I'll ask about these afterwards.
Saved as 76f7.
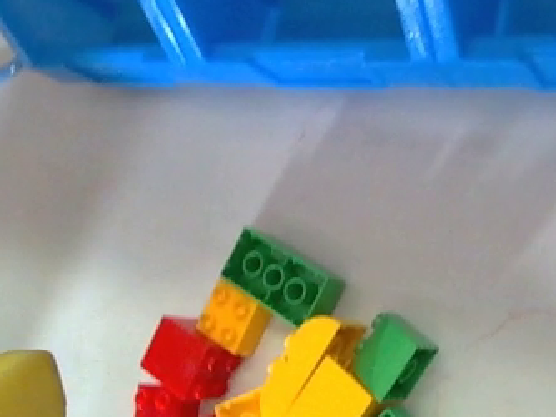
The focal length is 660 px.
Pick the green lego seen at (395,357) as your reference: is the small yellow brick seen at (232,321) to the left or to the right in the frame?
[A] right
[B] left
B
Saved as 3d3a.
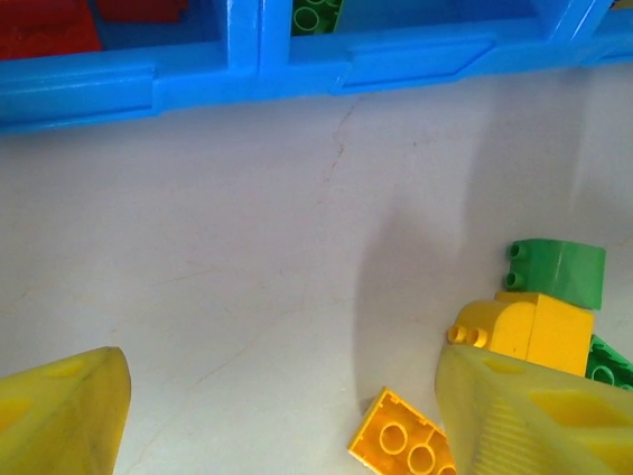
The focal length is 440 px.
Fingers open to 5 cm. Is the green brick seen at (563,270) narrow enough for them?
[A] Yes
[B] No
A
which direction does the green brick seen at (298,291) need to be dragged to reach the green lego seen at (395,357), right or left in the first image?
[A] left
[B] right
B
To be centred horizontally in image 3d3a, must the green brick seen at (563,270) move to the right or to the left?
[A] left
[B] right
A
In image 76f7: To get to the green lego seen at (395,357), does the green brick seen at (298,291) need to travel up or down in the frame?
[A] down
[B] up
A
